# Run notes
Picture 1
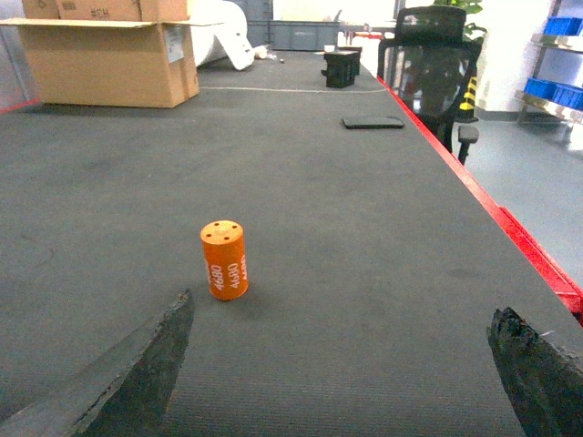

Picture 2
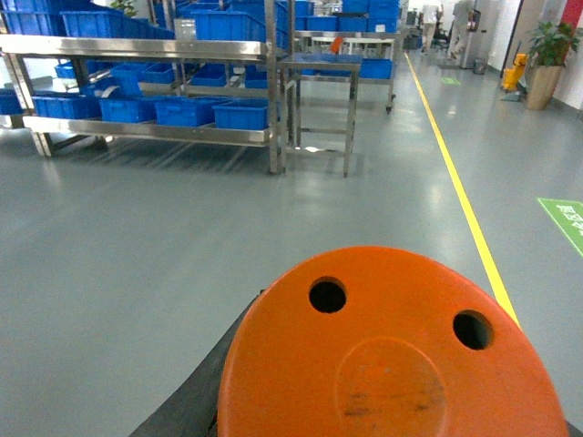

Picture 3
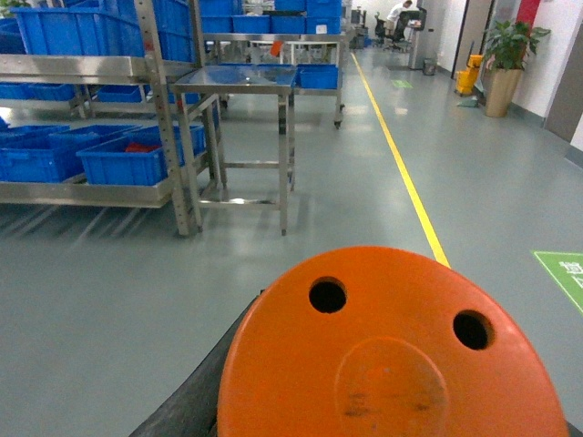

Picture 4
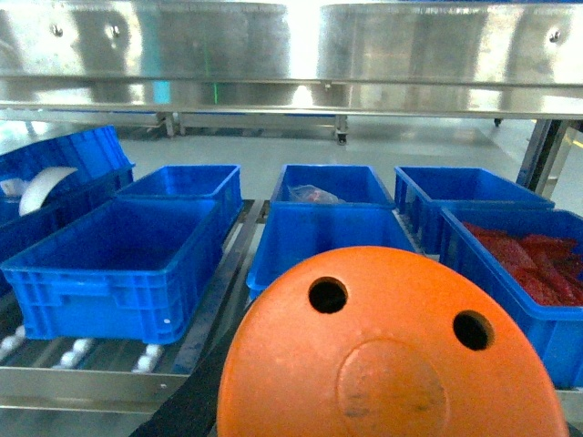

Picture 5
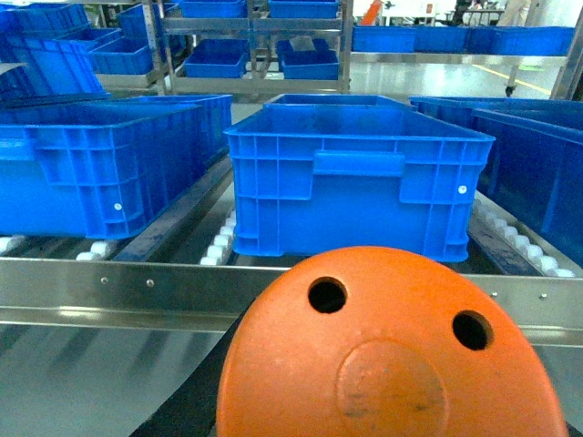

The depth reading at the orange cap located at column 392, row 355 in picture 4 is 7.7 cm.
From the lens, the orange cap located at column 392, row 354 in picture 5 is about 6.9 cm away.
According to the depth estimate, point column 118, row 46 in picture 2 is 230.2 cm from the camera.
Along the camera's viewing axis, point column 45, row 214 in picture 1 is 58.4 cm out.
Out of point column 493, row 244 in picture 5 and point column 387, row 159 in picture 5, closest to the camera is point column 387, row 159 in picture 5.
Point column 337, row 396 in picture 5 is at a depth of 6.6 cm.
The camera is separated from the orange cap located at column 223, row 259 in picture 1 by 38.3 cm.
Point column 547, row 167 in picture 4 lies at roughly 119.0 cm from the camera.
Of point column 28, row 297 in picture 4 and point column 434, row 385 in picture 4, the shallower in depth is point column 434, row 385 in picture 4.
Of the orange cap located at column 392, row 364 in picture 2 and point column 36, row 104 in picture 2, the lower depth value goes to the orange cap located at column 392, row 364 in picture 2.
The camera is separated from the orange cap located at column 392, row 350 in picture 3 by 7.4 cm.
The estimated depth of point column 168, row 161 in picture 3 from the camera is 174.2 cm.
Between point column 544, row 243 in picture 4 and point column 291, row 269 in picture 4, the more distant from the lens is point column 544, row 243 in picture 4.
